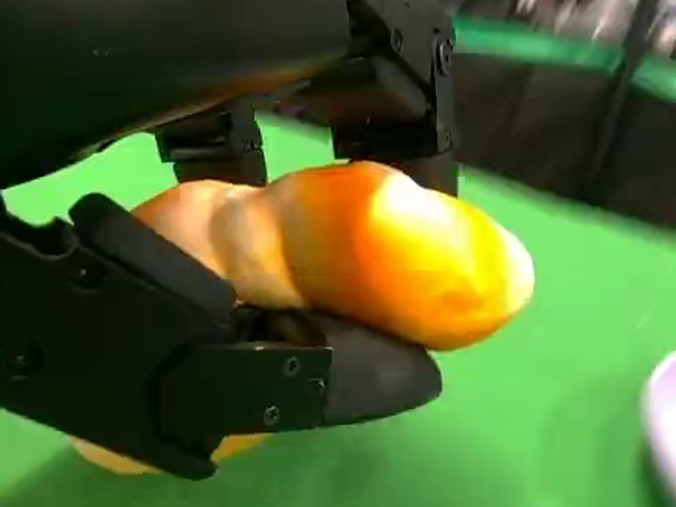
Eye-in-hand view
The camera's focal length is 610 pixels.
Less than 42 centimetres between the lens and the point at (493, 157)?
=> no
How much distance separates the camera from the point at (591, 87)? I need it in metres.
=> 0.822 metres
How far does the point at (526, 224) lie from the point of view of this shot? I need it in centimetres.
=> 44.4 centimetres
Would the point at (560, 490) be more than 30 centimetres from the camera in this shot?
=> no
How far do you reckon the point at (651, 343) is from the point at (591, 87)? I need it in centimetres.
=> 62.3 centimetres
